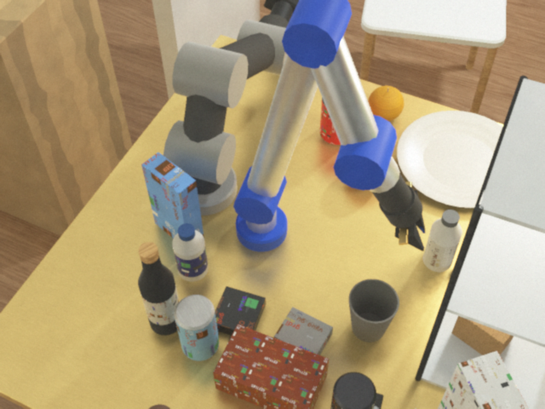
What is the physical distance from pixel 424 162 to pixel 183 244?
0.56m

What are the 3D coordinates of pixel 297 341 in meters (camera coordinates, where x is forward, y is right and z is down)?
(1.276, 0.043, 0.236)

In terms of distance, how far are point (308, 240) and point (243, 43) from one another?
0.41 metres

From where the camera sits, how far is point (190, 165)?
1.38 m

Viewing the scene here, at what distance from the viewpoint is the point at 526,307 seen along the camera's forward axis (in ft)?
3.49

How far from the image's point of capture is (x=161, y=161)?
132.2cm

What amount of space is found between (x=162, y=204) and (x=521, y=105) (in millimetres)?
675

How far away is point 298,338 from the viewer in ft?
4.20

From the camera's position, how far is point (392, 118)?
5.224 ft

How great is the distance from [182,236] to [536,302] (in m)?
0.59

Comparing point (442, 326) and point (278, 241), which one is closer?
point (442, 326)

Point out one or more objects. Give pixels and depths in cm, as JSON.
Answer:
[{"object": "cup", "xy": [372, 308], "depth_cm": 132.4}, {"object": "plate", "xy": [449, 155], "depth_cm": 155.9}]

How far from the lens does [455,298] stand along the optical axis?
3.523ft

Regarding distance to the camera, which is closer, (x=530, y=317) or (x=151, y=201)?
(x=530, y=317)

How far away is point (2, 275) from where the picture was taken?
2.28 m

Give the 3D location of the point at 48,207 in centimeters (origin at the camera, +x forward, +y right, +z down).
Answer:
(223.9, -67.8, 0.9)

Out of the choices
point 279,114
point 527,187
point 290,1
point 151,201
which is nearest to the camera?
point 527,187

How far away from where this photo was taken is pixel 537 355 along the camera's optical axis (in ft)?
4.19
